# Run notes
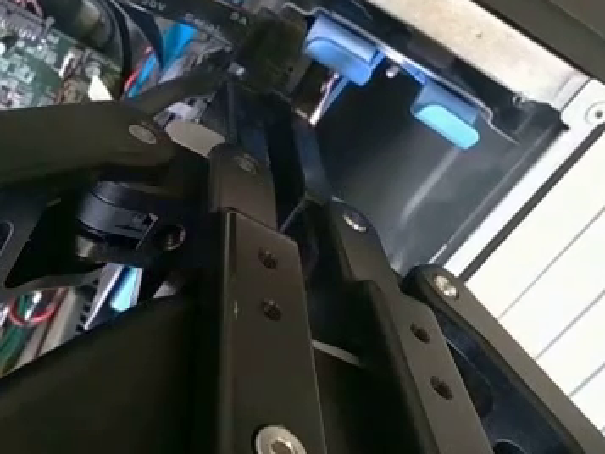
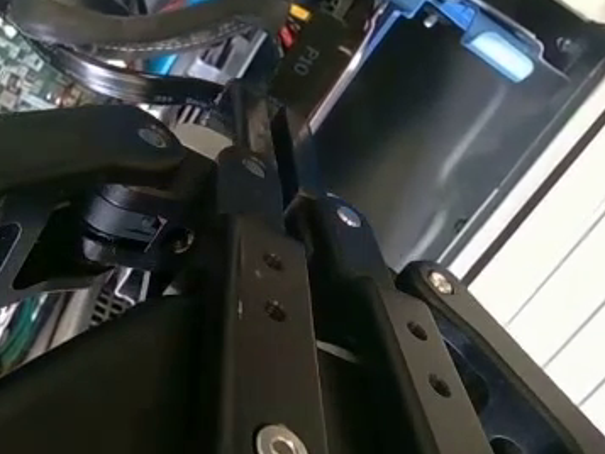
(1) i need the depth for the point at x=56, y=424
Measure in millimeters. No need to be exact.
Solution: 66
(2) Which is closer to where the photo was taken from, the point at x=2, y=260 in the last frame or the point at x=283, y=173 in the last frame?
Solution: point at x=2, y=260 in the last frame
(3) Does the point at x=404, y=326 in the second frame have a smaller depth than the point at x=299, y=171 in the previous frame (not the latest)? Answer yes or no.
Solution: yes
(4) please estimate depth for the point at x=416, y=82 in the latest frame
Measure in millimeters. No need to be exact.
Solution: 243
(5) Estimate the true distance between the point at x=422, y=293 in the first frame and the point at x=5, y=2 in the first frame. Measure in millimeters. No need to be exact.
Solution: 232
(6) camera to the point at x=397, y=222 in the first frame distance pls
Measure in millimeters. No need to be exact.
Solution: 213
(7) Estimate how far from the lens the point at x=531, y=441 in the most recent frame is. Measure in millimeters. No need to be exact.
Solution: 102
